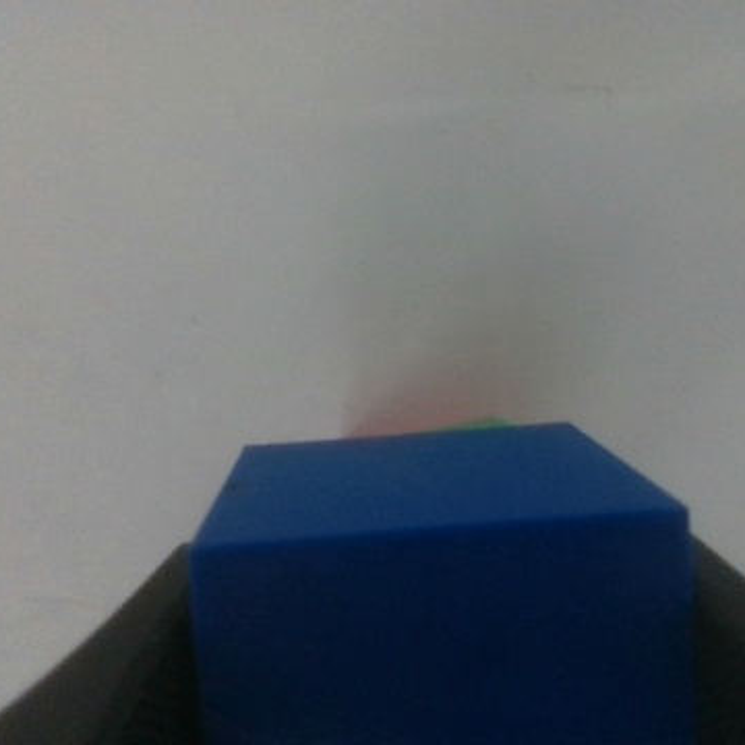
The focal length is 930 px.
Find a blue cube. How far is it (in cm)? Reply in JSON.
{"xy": [441, 576], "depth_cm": 10.4}
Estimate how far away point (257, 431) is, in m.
0.28
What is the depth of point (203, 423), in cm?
27.5
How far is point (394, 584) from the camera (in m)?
0.10
